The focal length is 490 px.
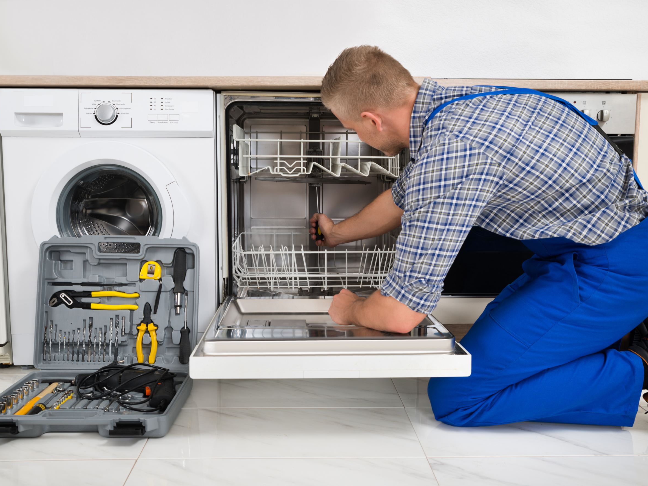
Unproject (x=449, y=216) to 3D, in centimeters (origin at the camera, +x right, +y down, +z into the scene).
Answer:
(26, -5, 102)

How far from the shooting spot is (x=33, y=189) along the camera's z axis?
1.55 m

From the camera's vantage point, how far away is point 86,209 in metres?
1.75

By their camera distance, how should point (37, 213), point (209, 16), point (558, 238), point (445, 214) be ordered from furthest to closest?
point (209, 16) > point (37, 213) > point (558, 238) > point (445, 214)

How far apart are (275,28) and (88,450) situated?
1913mm

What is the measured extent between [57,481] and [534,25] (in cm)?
256

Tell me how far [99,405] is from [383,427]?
0.76 meters

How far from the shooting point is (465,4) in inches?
91.2

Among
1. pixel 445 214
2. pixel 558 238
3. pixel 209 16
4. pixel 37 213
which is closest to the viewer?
pixel 445 214

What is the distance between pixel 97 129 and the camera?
1.53 metres

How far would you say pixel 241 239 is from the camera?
194 centimetres

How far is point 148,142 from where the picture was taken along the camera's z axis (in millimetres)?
1553

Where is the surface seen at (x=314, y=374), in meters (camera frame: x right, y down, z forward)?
(-0.02, 0.29, 1.08)

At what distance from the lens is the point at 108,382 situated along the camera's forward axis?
4.44 ft

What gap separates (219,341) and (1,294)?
0.97m

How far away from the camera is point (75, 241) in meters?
1.50

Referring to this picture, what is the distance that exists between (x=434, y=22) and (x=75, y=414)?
2167 millimetres

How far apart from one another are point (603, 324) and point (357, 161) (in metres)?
0.98

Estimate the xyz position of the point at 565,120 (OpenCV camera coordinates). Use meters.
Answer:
(0.55, -0.28, 1.13)

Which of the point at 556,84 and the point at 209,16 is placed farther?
the point at 209,16

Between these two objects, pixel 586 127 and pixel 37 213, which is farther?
pixel 37 213

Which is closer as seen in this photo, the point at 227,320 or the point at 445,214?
the point at 445,214

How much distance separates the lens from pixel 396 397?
1.48 m
